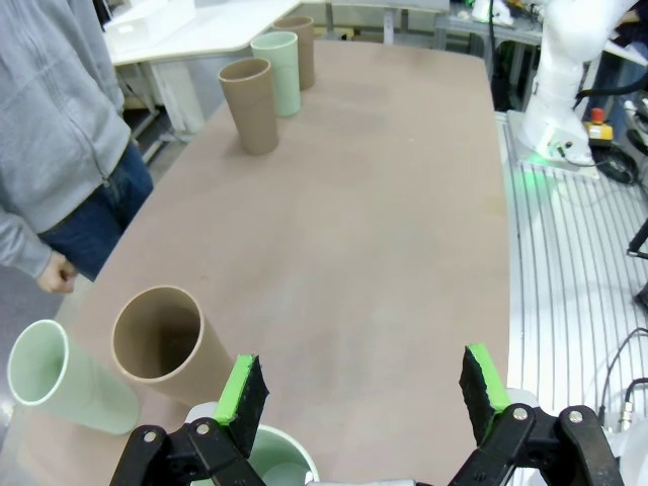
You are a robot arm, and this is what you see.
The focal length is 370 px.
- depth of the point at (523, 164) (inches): 31.4
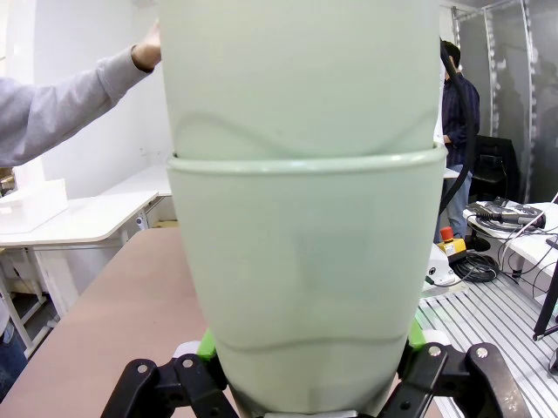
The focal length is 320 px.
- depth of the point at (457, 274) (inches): 31.6
